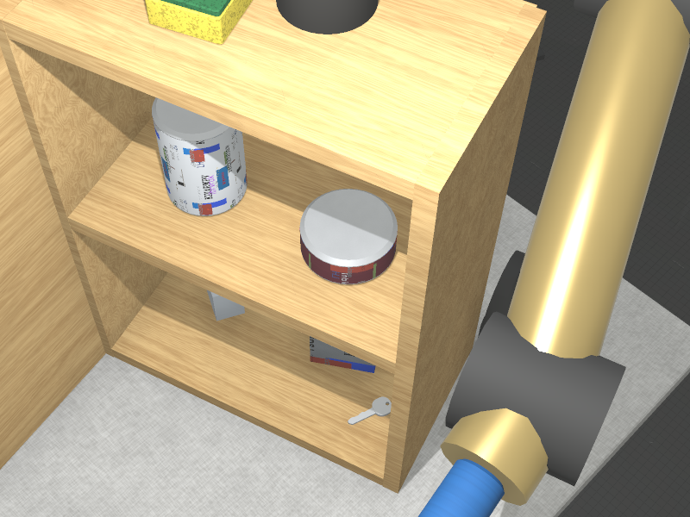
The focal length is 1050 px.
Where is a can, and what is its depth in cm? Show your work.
Pixel: (199, 160)
Edge pixels: (161, 161), (242, 144)
Apparent span = sqrt((242 - 161)^2 + (161 - 144)^2) = 83 px
Physical span ≈ 7.2 cm
Depth = focal length * physical span / apparent span = 1050 * 7.2 / 83 = 91.1 cm
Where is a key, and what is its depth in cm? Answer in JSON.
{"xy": [375, 409], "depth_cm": 110.2}
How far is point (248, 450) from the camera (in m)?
1.096
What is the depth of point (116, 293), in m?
1.104
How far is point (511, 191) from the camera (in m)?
2.228
